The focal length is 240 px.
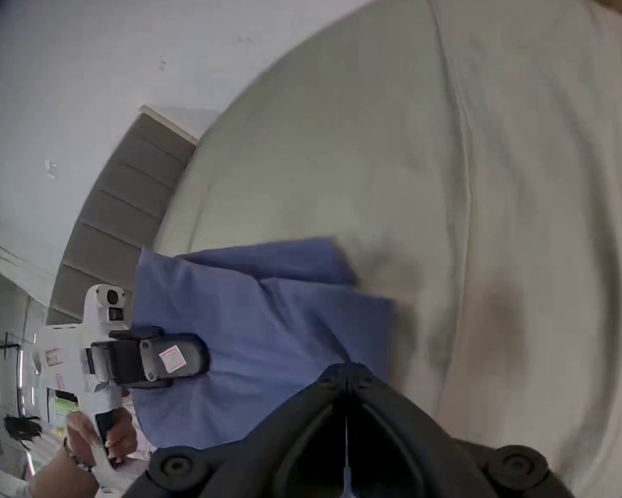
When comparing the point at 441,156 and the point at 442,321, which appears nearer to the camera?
the point at 442,321

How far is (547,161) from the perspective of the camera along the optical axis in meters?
0.10

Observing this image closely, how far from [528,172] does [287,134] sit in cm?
31.7

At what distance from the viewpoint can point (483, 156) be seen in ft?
0.44

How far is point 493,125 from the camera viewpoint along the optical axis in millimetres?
134

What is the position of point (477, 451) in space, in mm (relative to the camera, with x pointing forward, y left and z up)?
(40, -43, -55)

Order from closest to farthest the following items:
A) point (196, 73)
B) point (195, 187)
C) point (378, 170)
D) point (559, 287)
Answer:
point (559, 287)
point (378, 170)
point (195, 187)
point (196, 73)

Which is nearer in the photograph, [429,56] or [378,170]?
[378,170]

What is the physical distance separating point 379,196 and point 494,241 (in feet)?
0.30

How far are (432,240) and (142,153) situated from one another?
122.0 centimetres

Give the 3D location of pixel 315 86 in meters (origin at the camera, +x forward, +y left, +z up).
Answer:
(0.377, 0.002, 0.289)

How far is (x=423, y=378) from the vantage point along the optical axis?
0.11m

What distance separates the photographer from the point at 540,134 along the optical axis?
0.11 m

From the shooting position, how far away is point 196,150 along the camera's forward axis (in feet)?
3.31

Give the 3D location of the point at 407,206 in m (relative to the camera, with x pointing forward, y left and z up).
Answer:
(0.161, -0.067, 0.030)

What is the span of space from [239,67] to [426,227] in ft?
3.55

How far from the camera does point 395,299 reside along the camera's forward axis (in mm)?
141

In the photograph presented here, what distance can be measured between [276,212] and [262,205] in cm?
3.9

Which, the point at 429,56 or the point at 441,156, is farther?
the point at 429,56

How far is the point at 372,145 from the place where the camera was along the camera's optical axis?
8.26 inches

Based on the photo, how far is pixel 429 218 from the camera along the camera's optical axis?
14.6 cm

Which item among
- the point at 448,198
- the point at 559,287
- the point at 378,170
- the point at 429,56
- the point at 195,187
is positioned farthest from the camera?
the point at 195,187

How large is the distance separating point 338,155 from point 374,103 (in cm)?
7.8
